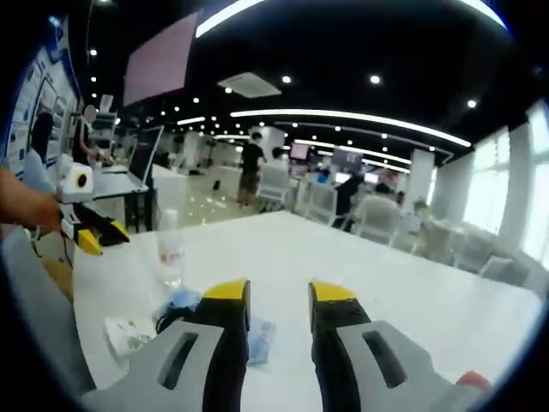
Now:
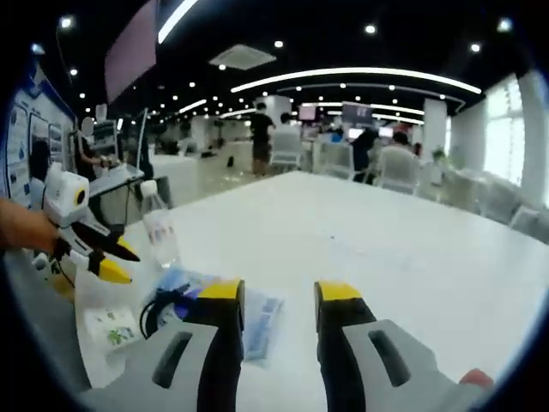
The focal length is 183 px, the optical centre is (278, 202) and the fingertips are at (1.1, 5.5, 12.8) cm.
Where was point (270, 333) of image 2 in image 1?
[268, 346]
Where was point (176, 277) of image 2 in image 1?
[185, 296]
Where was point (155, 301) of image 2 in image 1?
[167, 315]
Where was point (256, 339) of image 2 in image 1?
[257, 350]
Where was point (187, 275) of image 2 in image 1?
[193, 295]
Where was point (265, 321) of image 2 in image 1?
[263, 337]
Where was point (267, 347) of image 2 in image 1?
[267, 355]
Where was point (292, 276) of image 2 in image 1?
[283, 306]
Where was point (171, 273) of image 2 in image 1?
[181, 292]
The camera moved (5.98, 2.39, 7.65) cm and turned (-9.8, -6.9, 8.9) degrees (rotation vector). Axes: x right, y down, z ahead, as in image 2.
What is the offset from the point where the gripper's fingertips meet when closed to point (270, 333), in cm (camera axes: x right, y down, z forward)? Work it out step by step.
In image 1: (268, 346)
Lens distortion: too large to triangulate
Estimated depth: about 20.3 cm
Right of the camera: about -1.1 cm
Down from the camera: about 17.8 cm
From the fingertips = (right, down, depth) - fingertips = (-1.1, 17.8, 20.3) - (1.1, 5.5, 12.8) = (-2.2, 12.3, 7.5) cm
Would the fingertips close on that exact spot? no
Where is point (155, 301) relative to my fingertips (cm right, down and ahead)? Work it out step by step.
In image 1: (167, 315)
Lens distortion: too large to triangulate
Estimated depth: about 20.8 cm
Right of the camera: about -19.4 cm
Down from the camera: about 15.6 cm
From the fingertips = (right, down, depth) - fingertips = (-19.4, 15.6, 20.8) - (1.1, 5.5, 12.8) = (-20.5, 10.1, 8.0) cm
Would the fingertips close on that exact spot? no
